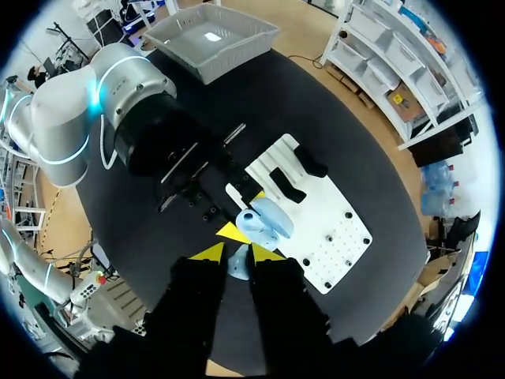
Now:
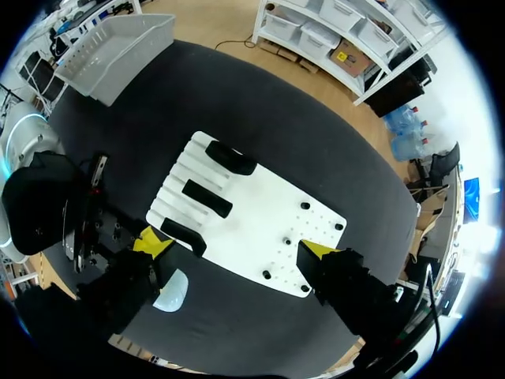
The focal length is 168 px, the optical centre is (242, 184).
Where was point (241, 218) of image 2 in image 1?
[303, 209]
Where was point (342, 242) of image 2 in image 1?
[364, 255]
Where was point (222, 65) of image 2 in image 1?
[311, 86]
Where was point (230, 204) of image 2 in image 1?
[305, 195]
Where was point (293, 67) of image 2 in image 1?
[352, 98]
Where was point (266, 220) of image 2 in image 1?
[319, 217]
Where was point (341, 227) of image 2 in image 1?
[367, 242]
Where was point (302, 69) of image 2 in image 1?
[360, 101]
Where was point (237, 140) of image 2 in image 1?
[312, 149]
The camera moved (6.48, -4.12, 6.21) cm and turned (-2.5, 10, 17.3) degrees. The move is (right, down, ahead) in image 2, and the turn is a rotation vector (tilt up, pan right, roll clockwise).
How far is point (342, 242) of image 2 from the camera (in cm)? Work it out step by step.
Match in image 1: (364, 255)
Lens distortion: too large to triangulate
Depth by eye ≈ 25.3 cm
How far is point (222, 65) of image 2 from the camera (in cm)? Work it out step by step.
Match in image 1: (311, 86)
Lens distortion: too large to triangulate
Depth by eye ≈ 26.3 cm
